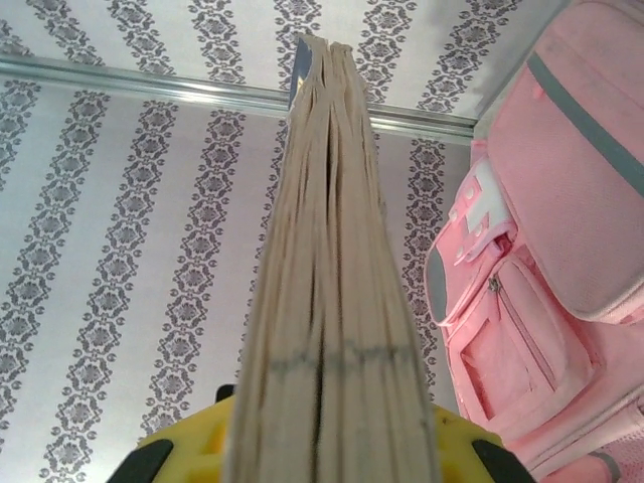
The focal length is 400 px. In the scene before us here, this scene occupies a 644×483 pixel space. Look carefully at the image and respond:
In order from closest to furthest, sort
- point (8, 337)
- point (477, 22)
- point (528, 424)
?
point (528, 424) < point (477, 22) < point (8, 337)

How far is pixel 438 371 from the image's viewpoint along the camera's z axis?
2.213ft

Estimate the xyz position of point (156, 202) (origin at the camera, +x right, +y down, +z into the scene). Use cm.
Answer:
(-30.6, -8.0, 72.8)

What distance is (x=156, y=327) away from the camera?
66.9 cm

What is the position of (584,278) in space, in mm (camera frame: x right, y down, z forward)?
(159, 20, 239)

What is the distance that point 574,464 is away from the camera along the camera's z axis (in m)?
0.289

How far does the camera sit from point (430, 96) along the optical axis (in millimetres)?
732

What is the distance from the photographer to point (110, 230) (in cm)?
70.8

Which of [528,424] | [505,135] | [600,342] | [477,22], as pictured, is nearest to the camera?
[600,342]

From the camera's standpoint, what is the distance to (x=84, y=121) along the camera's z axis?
762 mm

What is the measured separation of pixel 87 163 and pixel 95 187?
0.054 m

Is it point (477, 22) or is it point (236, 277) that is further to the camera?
point (236, 277)

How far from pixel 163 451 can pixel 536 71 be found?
1.122 feet

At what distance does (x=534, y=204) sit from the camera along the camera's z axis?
0.965 feet

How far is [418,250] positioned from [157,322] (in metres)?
0.479

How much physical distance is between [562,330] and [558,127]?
140mm

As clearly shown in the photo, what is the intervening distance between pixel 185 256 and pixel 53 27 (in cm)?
46.1

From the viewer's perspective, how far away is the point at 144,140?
0.760 meters

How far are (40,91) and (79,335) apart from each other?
495 mm

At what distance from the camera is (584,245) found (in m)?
0.241

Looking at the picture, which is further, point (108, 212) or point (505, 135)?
point (108, 212)

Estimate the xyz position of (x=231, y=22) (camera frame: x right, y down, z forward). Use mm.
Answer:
(-144, -356, 625)

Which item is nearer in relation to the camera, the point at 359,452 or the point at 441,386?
the point at 359,452
